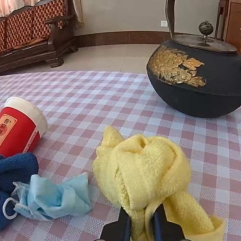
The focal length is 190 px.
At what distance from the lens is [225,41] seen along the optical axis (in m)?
1.613

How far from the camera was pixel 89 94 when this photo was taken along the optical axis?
30.8 centimetres

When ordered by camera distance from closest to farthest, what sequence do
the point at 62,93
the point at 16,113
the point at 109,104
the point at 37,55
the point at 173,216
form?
the point at 173,216 < the point at 16,113 < the point at 109,104 < the point at 62,93 < the point at 37,55

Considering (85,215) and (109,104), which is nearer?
(85,215)

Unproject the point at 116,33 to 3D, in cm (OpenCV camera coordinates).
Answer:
(-7.1, -116.4, 228.0)

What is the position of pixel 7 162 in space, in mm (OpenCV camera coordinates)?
(-101, 31, 139)

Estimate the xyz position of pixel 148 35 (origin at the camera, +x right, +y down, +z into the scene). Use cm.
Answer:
(33.1, -113.4, 223.2)

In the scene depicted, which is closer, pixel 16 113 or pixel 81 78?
pixel 16 113

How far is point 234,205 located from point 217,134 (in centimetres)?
9.7

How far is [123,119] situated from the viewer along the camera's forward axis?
9.46 inches

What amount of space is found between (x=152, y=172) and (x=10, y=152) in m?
0.143

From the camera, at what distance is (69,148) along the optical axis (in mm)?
209

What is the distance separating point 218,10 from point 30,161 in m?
2.454

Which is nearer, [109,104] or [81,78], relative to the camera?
[109,104]

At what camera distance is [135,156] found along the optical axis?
0.114m

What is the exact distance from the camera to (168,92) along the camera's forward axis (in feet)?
0.697

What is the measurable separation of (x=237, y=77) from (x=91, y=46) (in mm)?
2516

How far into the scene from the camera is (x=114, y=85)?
0.326 meters

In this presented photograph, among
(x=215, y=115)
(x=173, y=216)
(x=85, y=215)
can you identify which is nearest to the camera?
(x=173, y=216)

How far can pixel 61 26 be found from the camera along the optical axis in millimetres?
1912

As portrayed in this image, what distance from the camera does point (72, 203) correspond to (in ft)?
0.402

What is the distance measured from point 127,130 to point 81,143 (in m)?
0.057

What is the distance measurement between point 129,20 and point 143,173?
2442 mm
